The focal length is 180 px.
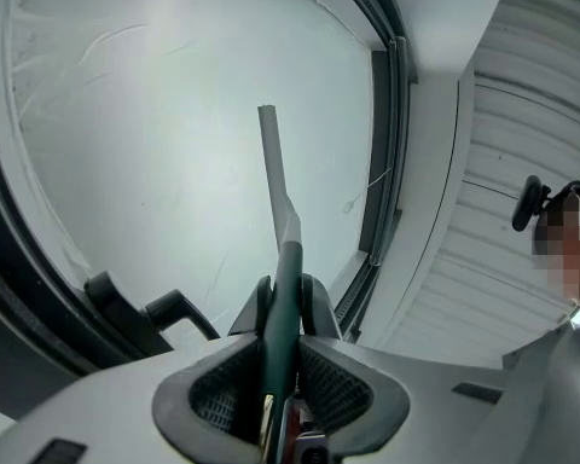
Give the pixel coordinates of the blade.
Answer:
(273, 170)

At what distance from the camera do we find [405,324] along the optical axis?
6.107ft

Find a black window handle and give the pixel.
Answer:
(151, 311)

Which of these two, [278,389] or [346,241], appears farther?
[346,241]

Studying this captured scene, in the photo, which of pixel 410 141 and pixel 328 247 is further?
pixel 410 141

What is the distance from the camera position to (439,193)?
3.528 ft

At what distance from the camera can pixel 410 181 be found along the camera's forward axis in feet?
3.783

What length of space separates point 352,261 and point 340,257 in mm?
128

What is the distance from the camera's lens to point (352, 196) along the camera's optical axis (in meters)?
0.558

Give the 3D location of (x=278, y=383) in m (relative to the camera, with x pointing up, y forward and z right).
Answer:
(-0.080, 0.078, -0.005)

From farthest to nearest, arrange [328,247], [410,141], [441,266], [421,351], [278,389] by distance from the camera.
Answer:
[421,351], [441,266], [410,141], [328,247], [278,389]

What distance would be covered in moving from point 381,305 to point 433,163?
4.811 feet

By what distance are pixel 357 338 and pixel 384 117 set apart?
257.0 centimetres

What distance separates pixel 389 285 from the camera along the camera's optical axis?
5.357 ft

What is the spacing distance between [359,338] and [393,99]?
2.707 m

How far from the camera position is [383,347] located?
7.156ft

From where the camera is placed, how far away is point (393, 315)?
1.794 meters

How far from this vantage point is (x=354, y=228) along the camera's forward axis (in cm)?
66.9

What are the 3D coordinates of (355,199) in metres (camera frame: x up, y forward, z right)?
(0.108, 0.591, 0.219)
